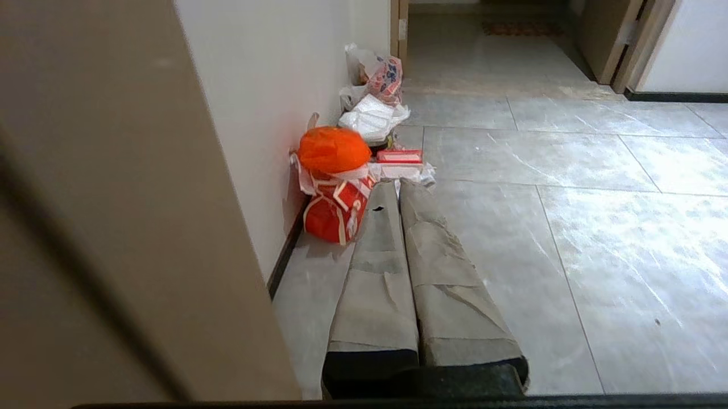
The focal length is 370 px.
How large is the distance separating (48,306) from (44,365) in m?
0.03

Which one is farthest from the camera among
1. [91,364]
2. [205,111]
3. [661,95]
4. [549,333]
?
[661,95]

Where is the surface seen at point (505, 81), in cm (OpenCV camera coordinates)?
(77.0, -70.8, 201.3)

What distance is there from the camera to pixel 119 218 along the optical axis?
0.23 metres

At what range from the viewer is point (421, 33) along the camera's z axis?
279.1 cm

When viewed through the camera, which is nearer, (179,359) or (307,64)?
(179,359)

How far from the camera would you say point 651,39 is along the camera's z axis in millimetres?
1626

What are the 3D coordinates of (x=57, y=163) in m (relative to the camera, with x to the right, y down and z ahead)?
(-0.154, -0.024, 0.185)

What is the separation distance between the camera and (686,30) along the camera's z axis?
61.90 inches

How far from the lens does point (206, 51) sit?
0.60 metres

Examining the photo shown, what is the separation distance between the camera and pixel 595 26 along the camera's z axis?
209.8cm

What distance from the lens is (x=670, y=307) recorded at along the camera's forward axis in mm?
890

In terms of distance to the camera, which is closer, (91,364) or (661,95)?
(91,364)

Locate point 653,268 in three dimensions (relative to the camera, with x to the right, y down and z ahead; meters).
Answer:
(0.773, 0.153, 0.981)

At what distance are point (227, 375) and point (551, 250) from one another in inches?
37.19

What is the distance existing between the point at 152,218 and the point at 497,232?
1010 mm

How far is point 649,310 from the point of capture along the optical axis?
0.88m

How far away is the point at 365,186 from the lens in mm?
1006

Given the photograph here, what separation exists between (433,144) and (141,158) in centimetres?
136.1

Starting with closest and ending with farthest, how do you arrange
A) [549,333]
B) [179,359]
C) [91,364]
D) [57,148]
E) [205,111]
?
[57,148], [91,364], [179,359], [205,111], [549,333]

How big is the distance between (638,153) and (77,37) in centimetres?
173.0

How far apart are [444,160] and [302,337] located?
2.864ft

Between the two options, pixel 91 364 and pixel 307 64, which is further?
pixel 307 64
